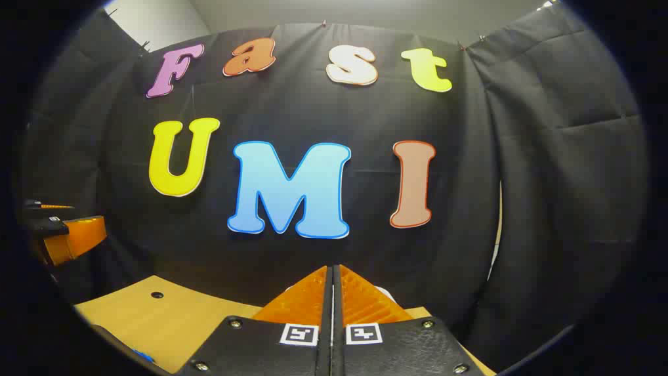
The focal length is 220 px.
Estimate the camera's range to the spot at (252,248). 594 millimetres.
How far into the scene is the spot at (261,127), counting from the camera? 608 millimetres.
Check whether the distance from the camera to the spot at (237,196) exceeds 1000 millimetres. Reply YES or NO. NO.
How much farther off is the spot at (410,44) than the spot at (228,214)? 112 millimetres.
Tell me how far into the scene the spot at (342,47) sits, measured from the camera. 671 millimetres.
Let me know the depth of the spot at (487,86). 608 millimetres.
